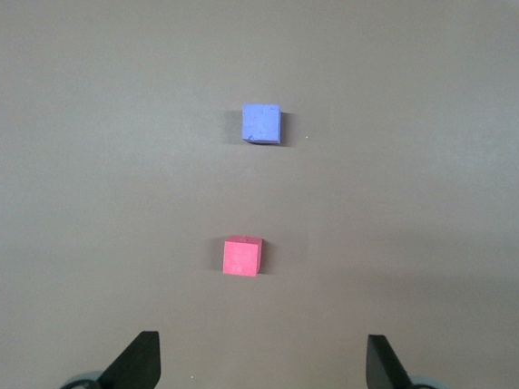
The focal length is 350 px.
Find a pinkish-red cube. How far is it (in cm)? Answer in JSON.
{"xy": [241, 260], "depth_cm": 62.3}
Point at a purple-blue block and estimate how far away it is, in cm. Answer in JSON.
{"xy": [261, 118], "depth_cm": 58.9}
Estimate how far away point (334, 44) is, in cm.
62.2
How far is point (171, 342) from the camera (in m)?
0.711
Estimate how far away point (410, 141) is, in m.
0.639
